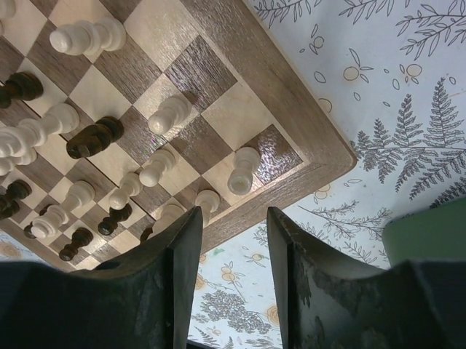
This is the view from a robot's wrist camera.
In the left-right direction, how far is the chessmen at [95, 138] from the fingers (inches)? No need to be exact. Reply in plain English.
Relative to the jaws, the side-to-side position of the chessmen at [95, 138] is 3 inches to the left.

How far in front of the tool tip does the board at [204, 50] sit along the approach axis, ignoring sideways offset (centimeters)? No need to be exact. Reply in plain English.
The forward distance from the fingertips along the tool axis to the board at [204, 50] is 7 centimeters.

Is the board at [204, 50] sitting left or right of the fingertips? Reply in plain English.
Relative to my fingers, the board at [204, 50] is on my left.

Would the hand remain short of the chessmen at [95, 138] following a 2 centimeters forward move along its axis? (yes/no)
yes

